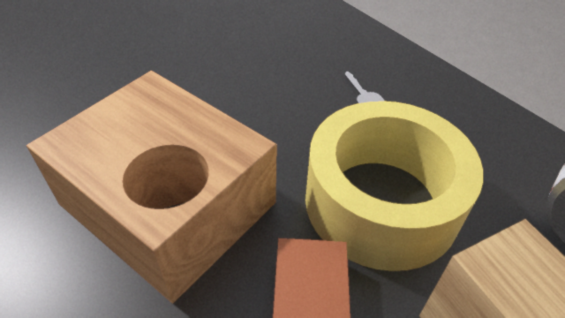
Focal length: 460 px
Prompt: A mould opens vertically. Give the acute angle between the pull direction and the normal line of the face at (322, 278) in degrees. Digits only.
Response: 0

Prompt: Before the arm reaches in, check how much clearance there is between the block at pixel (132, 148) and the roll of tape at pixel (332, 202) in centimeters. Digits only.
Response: 2.1

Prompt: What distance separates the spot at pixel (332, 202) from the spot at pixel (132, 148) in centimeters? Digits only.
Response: 12.4

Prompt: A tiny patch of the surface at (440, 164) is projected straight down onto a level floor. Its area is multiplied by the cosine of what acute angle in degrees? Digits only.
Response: 90

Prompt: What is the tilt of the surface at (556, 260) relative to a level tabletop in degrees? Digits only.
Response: 0

